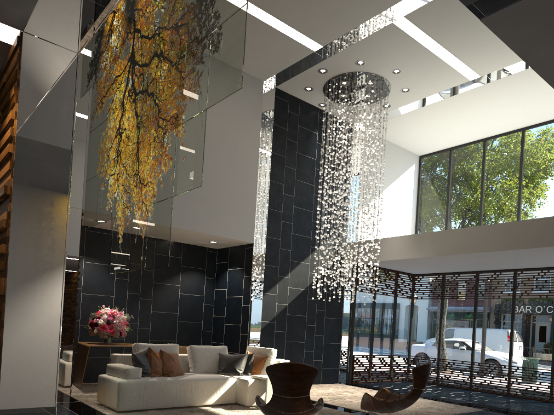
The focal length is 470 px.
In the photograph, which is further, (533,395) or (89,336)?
(533,395)

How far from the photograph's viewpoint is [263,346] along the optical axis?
8.95m

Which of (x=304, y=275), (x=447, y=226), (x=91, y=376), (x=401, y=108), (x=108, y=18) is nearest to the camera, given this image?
(x=108, y=18)

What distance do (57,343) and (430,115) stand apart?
9.76 metres

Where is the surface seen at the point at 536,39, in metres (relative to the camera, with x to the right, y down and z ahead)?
(1.34, -0.84, 2.73)

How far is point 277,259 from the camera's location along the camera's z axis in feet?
31.2

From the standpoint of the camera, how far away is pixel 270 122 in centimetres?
993

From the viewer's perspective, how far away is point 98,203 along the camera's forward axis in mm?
5340

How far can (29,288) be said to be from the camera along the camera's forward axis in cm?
268

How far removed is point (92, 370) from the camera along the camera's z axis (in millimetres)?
8056

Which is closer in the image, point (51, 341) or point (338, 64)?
point (51, 341)

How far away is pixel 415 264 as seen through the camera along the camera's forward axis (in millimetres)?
10563

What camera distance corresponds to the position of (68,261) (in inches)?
274

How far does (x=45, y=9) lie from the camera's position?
2759 millimetres

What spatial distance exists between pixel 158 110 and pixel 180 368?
3733mm

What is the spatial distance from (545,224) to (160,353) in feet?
21.4

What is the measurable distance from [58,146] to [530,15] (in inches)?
102

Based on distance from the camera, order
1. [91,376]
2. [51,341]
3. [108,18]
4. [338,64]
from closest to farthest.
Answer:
[51,341]
[108,18]
[91,376]
[338,64]

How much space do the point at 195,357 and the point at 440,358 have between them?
269 inches

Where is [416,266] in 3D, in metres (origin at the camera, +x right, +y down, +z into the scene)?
(3.21, 1.34, 10.89)

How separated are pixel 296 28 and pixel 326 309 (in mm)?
5331

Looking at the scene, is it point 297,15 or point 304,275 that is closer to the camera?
point 297,15

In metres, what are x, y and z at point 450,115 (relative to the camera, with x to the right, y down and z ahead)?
(3.69, -1.88, 10.84)
